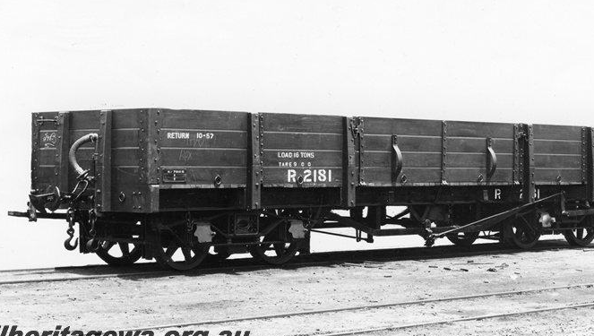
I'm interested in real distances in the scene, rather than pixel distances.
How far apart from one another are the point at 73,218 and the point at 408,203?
6.24 m

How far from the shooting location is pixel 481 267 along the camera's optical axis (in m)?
16.9

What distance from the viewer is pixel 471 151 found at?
60.2 ft

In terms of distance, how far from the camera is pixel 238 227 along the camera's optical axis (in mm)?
15810

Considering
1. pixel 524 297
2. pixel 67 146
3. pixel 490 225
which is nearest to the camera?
pixel 524 297

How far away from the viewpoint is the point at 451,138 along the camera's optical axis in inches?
707

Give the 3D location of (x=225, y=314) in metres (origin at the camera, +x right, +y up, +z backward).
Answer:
(-0.86, -1.75, -11.53)

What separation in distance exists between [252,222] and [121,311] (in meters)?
4.56

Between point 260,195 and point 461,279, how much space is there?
11.4 feet

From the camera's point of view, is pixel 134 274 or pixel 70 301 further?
pixel 134 274

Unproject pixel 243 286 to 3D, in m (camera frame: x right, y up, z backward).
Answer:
(-0.78, -1.71, -13.90)

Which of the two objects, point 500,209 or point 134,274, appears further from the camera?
point 500,209

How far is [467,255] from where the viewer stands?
18753 millimetres

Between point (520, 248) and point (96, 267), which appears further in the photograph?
point (520, 248)

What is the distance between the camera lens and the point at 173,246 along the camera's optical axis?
15.3 m

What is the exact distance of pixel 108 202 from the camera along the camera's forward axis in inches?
582

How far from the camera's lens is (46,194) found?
15264mm

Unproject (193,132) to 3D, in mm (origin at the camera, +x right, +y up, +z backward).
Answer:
(-1596, 550, -14755)

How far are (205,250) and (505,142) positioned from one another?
22.3 feet

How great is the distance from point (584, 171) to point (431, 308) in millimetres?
9589

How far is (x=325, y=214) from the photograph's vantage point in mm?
17005

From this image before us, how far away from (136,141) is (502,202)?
849 centimetres

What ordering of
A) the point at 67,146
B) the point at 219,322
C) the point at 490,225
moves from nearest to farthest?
the point at 219,322 < the point at 67,146 < the point at 490,225
